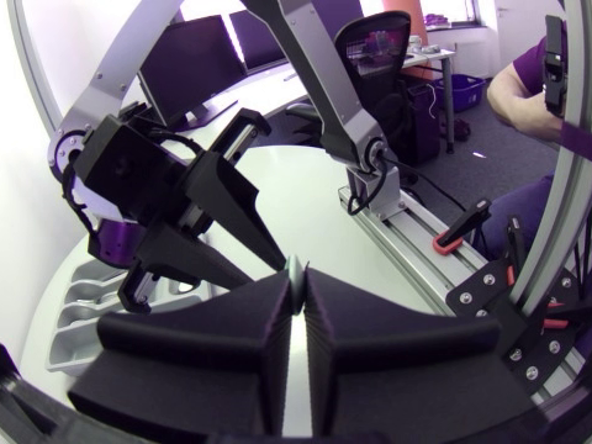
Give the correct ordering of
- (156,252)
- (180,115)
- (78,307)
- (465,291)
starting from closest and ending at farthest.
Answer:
(156,252)
(465,291)
(78,307)
(180,115)

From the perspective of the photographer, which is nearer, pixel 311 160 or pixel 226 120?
pixel 311 160

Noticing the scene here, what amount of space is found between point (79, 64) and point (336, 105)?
5.709 feet

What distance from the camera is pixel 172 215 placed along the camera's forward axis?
16.2 cm

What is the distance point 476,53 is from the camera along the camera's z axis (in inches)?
92.10

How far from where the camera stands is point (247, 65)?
4.806 feet

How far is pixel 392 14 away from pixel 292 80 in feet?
2.761

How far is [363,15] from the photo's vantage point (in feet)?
4.833

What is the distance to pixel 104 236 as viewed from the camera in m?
0.196

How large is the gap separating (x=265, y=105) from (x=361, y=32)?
0.591m

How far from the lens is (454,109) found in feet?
6.878

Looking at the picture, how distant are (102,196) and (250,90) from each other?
170.2cm

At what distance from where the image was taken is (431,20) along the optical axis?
2149 mm

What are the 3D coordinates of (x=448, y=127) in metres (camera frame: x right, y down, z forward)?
(1.069, -0.643, 1.665)

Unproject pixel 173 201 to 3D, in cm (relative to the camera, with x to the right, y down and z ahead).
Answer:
(-7.6, -1.2, 16.1)

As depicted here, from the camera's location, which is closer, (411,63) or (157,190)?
(157,190)

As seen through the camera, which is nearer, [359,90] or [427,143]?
[359,90]

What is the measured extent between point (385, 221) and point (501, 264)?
0.600 ft

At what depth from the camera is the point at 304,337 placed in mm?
334

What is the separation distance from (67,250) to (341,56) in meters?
1.212

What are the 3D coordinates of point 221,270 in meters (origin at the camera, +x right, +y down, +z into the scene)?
(-0.038, 0.025, 0.137)

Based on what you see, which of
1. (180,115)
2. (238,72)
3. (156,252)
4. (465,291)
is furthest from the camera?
(238,72)

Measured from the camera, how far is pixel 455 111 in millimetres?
2133
